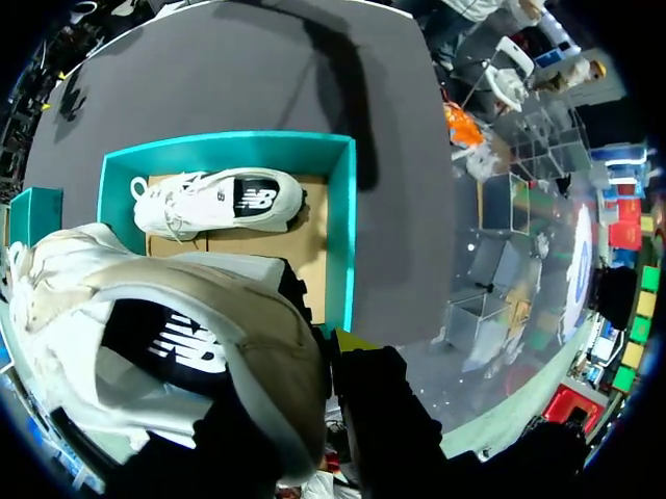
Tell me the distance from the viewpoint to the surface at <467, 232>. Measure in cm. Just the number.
136.6
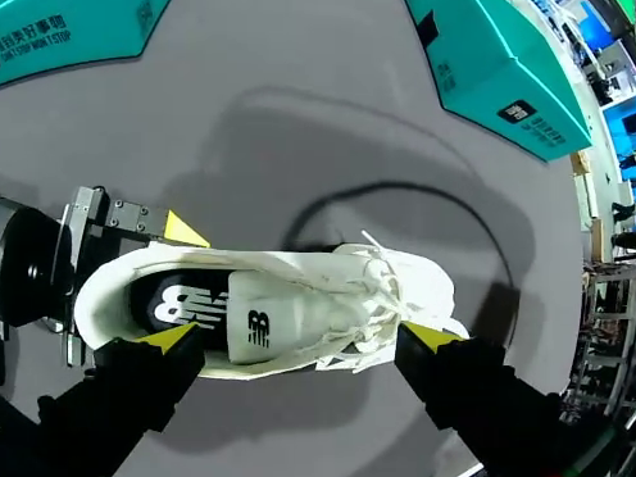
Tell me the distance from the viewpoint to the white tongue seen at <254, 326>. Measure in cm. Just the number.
13.4
